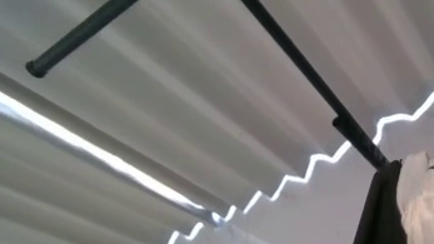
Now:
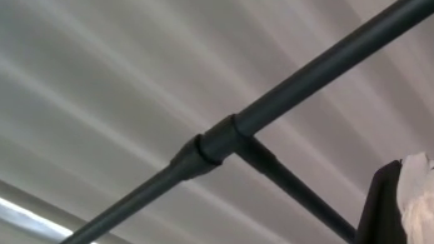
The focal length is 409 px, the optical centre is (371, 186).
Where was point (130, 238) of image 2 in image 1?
[103, 127]
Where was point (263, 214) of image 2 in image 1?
[226, 107]
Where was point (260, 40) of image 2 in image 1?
out of view
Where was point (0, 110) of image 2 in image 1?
out of view
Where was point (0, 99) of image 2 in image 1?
out of view
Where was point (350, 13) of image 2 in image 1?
out of view
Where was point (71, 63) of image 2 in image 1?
out of view
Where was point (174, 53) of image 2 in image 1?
out of view
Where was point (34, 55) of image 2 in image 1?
out of view
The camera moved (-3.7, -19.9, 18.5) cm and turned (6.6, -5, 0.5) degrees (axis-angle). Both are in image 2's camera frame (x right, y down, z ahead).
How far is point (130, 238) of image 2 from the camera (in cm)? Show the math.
Match in image 1: (103, 127)
Lens distortion: too large to triangulate
Depth by eye ≈ 128.8 cm
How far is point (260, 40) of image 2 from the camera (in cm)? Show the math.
Match in image 1: out of view, so can't triangulate
Depth by eye ≈ 91.0 cm
